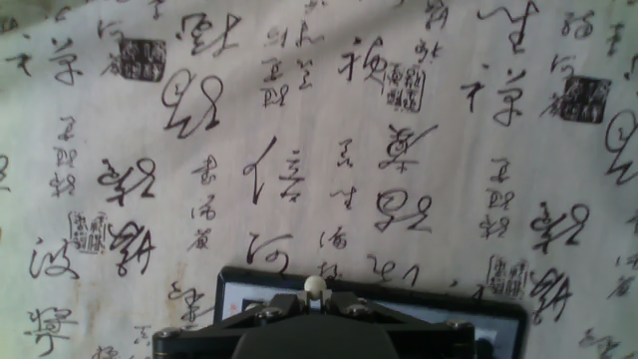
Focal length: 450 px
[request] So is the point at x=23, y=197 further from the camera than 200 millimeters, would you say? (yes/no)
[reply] yes
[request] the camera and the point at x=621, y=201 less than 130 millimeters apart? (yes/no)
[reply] no
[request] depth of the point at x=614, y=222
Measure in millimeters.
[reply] 316
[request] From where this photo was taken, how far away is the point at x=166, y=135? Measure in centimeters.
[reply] 31.6
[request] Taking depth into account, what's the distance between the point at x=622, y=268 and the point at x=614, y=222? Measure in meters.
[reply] 0.035
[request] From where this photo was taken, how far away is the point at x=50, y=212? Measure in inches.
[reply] 12.9
